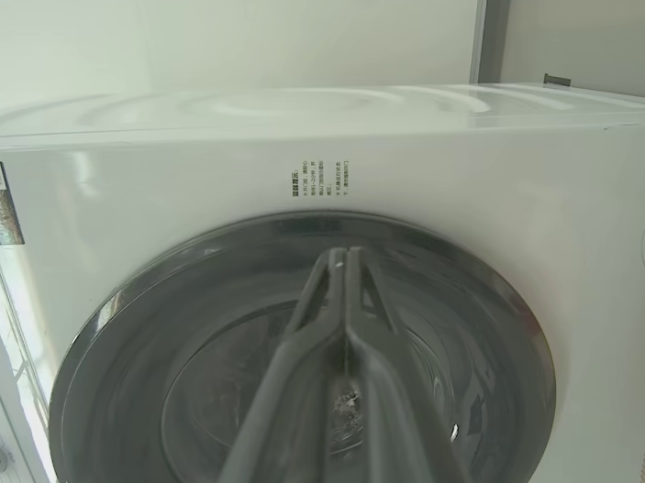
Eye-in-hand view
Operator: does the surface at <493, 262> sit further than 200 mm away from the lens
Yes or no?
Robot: yes
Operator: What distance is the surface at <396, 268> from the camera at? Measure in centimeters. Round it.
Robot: around 39 cm
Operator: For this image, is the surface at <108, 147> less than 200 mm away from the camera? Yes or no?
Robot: no
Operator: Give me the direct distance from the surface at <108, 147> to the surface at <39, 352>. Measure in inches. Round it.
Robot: around 8 in
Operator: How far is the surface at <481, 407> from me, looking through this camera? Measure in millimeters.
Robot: around 465 mm
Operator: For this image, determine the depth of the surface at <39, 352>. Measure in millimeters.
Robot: around 438 mm
